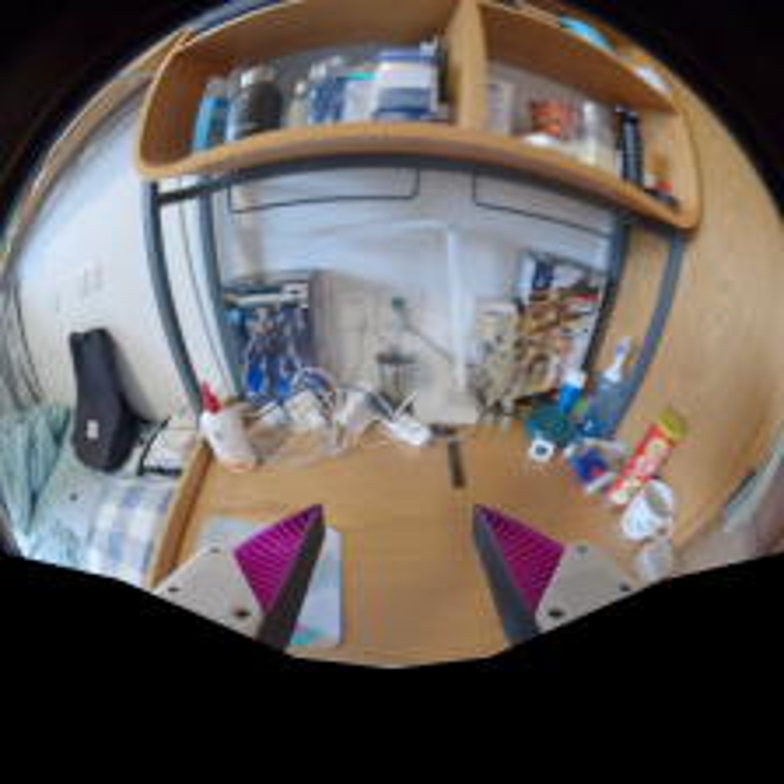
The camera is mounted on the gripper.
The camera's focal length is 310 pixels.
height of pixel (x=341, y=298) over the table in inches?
Its height is 9.4 inches.

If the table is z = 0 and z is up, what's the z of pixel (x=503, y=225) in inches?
It's 16.1 inches up.

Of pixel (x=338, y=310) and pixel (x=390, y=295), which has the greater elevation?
Pixel (x=390, y=295) is higher.

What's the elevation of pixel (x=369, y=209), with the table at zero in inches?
Its height is 16.6 inches.

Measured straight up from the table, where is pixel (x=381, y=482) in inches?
Its height is 0.0 inches.

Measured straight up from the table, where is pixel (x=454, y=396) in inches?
It's 1.4 inches up.

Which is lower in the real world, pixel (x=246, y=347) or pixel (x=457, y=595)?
Pixel (x=457, y=595) is lower.

